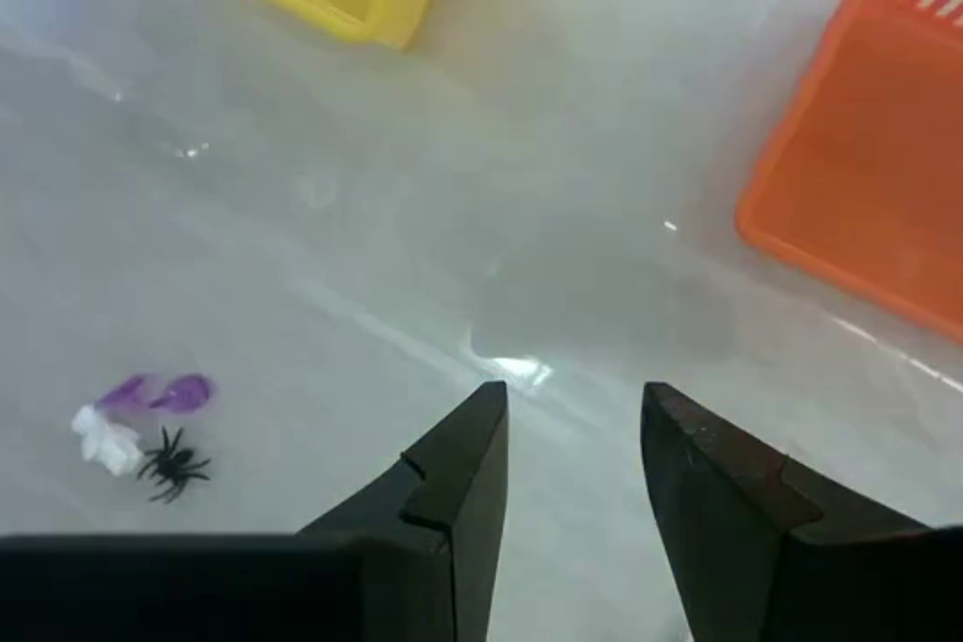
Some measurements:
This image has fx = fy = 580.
In the photo, is the tiny black plastic spider at pixel (170,462) further right or further left than the orange basket at pixel (926,193)? -> left
Which way does the tiny black plastic spider at pixel (170,462) have to go in the picture to reach the orange basket at pixel (926,193)? Up or down? -> up
